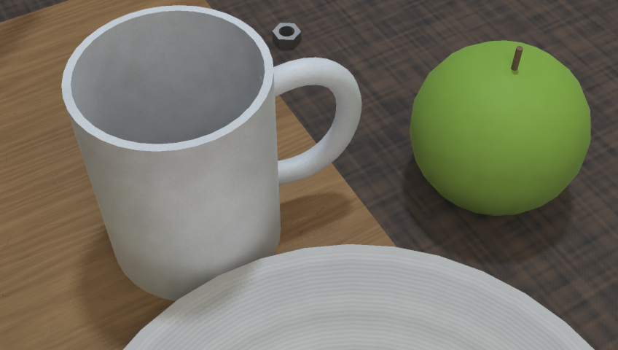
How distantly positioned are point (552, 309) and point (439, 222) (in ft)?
0.190

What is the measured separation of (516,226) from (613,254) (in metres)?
0.041

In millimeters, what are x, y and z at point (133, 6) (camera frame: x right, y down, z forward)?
(-95, -91, 432)

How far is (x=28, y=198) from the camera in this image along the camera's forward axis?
13.73 inches

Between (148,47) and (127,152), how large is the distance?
65 mm

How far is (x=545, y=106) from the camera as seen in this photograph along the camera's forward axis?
29.8 centimetres

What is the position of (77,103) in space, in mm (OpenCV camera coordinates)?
(-79, -25, 273)

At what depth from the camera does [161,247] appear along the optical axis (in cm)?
28.7

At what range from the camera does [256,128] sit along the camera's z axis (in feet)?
0.862

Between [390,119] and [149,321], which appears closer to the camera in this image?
[149,321]

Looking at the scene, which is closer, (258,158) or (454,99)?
(258,158)

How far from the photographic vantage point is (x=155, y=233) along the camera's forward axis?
0.922ft

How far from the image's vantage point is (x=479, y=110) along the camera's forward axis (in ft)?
0.979

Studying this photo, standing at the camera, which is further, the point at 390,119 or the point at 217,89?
the point at 390,119

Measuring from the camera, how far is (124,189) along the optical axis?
0.266m

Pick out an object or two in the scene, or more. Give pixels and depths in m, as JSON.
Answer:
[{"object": "mug", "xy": [205, 181], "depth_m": 0.262}]

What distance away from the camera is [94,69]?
0.286 metres

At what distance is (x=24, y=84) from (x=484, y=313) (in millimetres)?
247
